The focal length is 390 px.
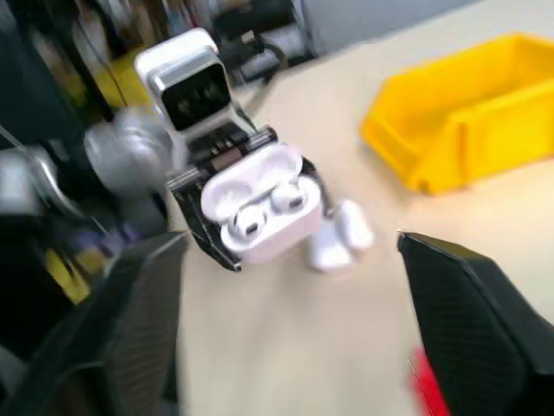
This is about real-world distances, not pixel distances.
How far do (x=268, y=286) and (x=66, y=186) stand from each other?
0.190 m

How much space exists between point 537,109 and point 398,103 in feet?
0.419

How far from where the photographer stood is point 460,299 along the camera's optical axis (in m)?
0.071

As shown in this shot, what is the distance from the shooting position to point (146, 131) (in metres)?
0.320

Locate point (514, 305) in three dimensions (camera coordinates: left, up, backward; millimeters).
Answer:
(-39, -16, -63)

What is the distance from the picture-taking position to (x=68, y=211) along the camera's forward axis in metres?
0.325

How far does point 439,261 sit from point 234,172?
0.466 ft

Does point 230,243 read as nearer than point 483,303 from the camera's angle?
No

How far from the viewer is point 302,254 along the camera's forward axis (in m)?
0.326

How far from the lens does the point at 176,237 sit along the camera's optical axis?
0.092 meters

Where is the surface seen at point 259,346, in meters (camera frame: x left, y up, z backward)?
(0.012, -0.097, -0.266)

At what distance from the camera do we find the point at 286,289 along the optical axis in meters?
0.302

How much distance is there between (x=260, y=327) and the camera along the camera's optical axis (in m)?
0.278

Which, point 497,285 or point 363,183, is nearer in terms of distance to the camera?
point 497,285

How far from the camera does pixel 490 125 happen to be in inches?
12.27

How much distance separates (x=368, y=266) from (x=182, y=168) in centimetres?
16.0

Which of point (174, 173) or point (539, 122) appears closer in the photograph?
point (174, 173)
